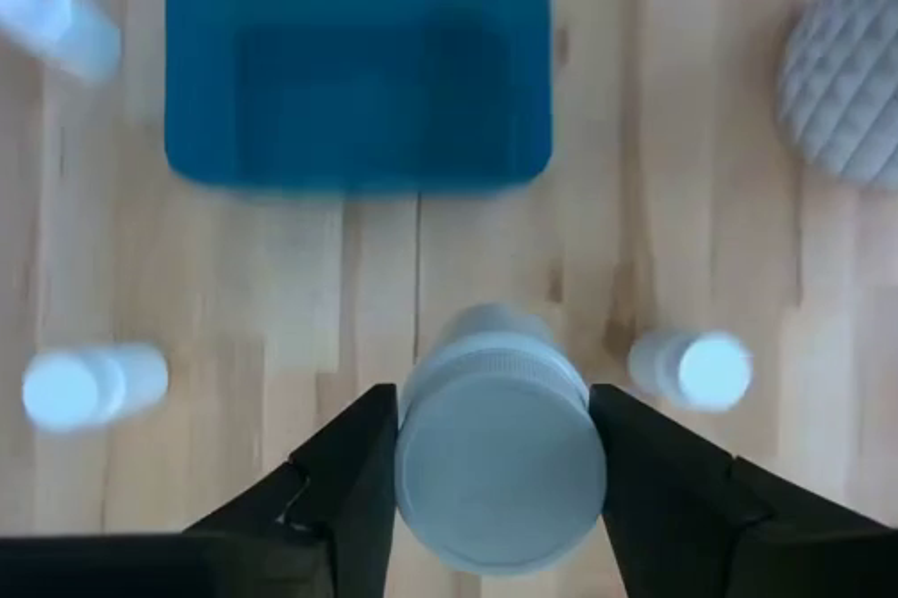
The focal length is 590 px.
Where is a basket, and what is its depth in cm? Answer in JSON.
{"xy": [357, 90], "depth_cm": 34.6}
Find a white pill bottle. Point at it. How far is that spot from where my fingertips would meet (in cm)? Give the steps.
Where the fingertips would meet: pixel (506, 419), depth ≈ 10.9 cm
White pill bottle: pixel (497, 459), depth ≈ 9.4 cm
Forward = object depth - fingertip depth = 9.4 - 10.9 = -1.5 cm
Right of the fingertips ≈ -0.3 cm
Down from the fingertips ≈ 0.4 cm
Straight-line distance = √(forward² + right² + down²) = √((-1.5)² + (-0.3)² + 0.4²) = 1.6 cm
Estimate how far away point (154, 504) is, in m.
0.343
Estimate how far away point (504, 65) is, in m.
0.347
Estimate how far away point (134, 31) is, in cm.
34.3
